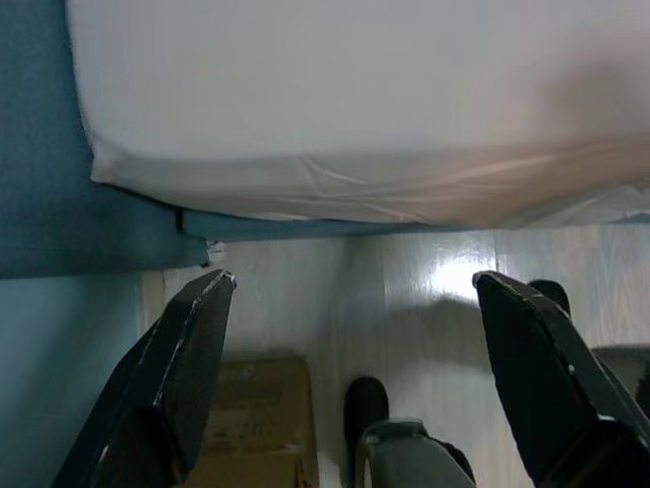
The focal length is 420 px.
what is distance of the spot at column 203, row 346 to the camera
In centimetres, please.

8.6

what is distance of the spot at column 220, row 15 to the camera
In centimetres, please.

31.7

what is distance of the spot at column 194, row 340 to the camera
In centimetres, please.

8.1

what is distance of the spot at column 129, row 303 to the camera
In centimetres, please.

58.7

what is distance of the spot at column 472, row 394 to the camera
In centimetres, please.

68.8

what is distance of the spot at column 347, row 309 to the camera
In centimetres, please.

69.5

